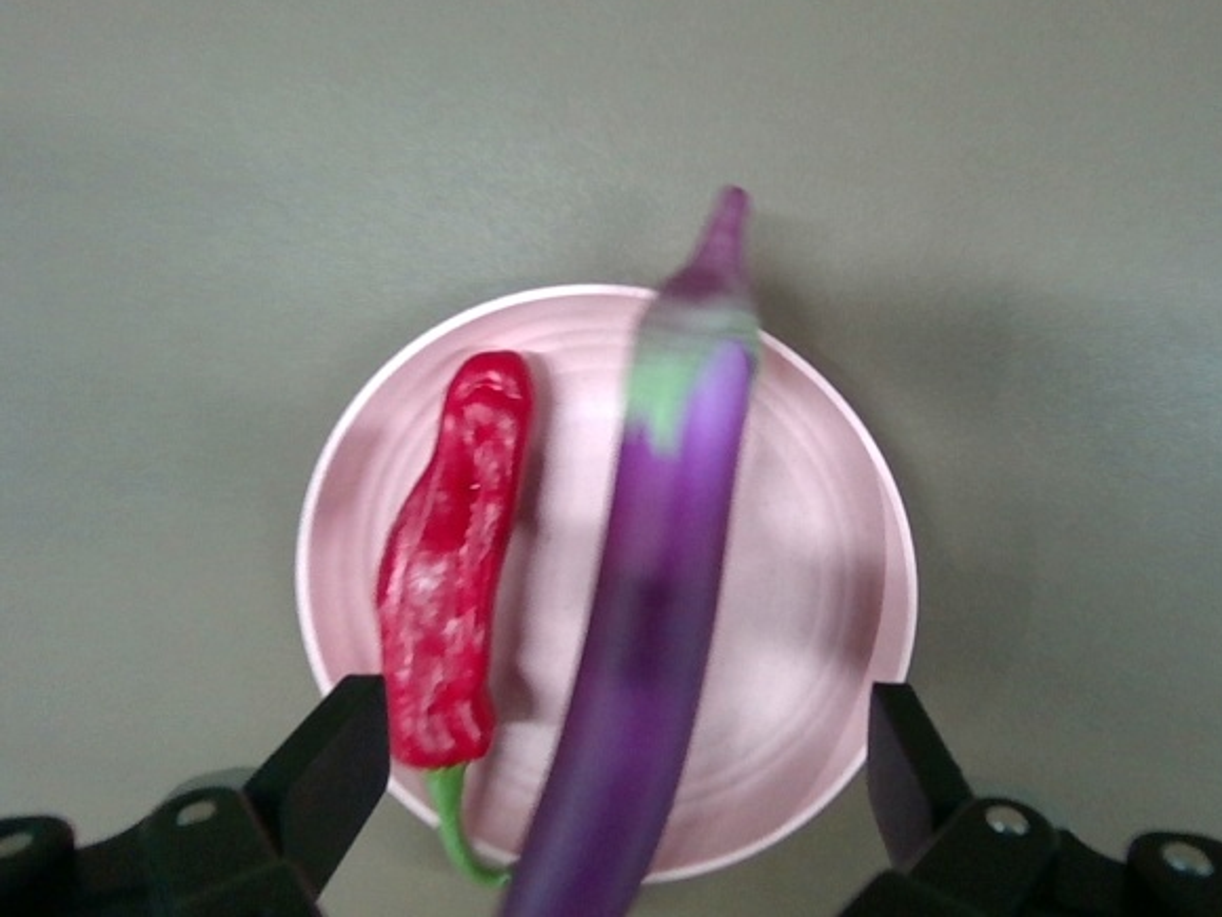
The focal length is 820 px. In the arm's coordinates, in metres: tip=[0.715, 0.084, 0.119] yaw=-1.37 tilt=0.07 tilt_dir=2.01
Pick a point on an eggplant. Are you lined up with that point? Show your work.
Eggplant: pixel (656, 603)
Where the gripper would land: (659, 619)
Error right in the image ≈ -0.001 m
Error up in the image ≈ 0.004 m
Image right, in the arm's axes = (cos(yaw), sin(yaw)) = (cos(-1.37), sin(-1.37)) = (0.199, -0.980)
Image up, in the arm's axes = (-sin(yaw), cos(yaw)) = (0.980, 0.199)
Move = error right * image right + error up * image up = -0.001 * (0.199, -0.980) + 0.004 * (0.980, 0.199) = (0.004, 0.002) m
Target = tip + move = (0.715, 0.084) + (0.004, 0.002) = (0.719, 0.086) m
Length of the move = sqrt(0.004^2 + 0.002^2) = 0.004 m
Lined up (within 0.02 m)? 0.004 < 0.02, so yes
